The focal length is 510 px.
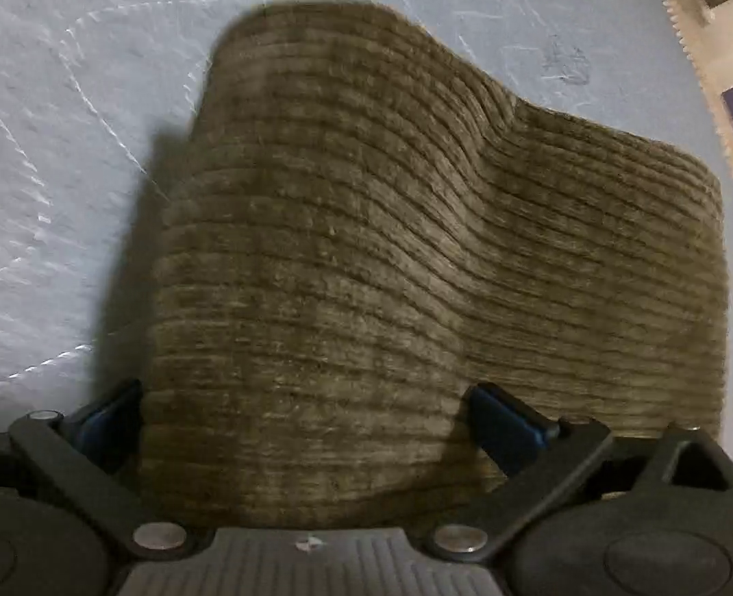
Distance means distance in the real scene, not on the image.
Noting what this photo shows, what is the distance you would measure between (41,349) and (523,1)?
51.3cm

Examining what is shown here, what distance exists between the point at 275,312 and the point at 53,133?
11.3 centimetres

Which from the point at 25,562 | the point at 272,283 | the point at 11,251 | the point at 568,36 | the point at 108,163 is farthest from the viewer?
the point at 568,36

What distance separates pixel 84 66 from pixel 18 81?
0.027 metres

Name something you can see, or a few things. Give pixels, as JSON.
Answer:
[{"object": "olive corduroy pants", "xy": [396, 245]}]

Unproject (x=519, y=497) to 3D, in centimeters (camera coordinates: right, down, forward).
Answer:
(2.6, 3.3, 7.8)

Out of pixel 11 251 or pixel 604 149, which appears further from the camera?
pixel 604 149

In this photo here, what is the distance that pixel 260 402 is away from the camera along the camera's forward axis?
0.104 m

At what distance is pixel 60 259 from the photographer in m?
0.143

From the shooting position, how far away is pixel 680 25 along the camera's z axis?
4.263ft

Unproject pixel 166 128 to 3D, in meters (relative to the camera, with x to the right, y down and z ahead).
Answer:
(-0.074, -0.064, 0.175)

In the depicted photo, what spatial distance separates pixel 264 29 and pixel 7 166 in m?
0.096

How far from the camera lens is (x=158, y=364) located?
0.105 m

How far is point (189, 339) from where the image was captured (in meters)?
0.105

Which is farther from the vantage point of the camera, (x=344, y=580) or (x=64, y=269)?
(x=64, y=269)

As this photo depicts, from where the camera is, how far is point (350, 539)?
67 millimetres

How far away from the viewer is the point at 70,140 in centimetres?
15.1

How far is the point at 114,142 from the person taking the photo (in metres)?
0.161
